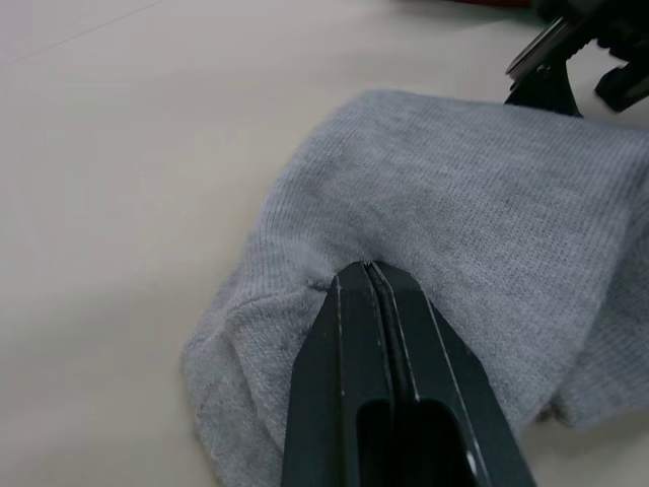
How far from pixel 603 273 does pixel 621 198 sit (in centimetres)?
2.3

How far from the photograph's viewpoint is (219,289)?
3.92 inches

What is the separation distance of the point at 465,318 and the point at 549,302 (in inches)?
0.67

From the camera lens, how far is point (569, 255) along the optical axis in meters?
0.087

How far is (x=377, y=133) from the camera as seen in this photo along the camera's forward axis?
11.8 cm

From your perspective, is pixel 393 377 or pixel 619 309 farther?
pixel 619 309

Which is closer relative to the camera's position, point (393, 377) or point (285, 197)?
point (393, 377)

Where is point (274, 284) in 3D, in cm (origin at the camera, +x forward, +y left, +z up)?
(8.7, 1.1, -0.9)

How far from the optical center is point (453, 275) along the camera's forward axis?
9.0 cm

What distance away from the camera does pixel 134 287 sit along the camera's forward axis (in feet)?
0.344

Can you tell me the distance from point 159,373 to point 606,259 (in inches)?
3.99

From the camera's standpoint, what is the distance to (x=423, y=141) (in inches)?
4.56

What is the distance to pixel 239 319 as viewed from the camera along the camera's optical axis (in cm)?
8.1

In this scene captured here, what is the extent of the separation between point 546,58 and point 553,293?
96 millimetres

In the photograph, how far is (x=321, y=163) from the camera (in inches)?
4.38

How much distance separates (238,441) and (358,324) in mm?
33

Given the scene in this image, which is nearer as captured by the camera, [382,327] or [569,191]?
[382,327]

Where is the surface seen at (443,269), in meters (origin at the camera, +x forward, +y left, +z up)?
(0.091, -0.027, -0.006)

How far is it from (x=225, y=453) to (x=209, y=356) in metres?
0.019

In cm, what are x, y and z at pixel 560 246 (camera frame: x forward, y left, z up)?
(8.8, -5.2, -0.1)

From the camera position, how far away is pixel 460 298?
8.6 centimetres
